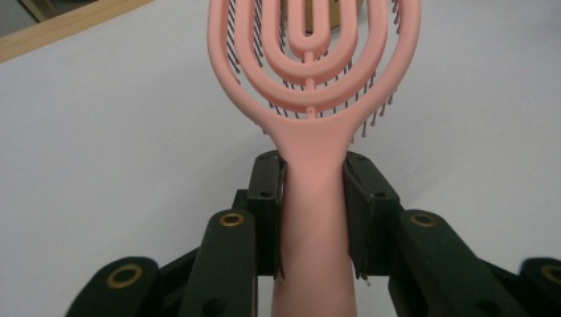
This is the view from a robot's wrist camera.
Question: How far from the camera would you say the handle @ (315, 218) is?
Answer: 7.9cm

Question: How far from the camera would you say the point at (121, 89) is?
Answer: 25.5cm

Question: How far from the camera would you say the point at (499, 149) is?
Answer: 19.6cm

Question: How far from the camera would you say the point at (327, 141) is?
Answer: 8.4cm

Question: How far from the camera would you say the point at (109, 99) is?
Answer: 24.9cm

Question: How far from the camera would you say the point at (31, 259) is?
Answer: 17.9cm

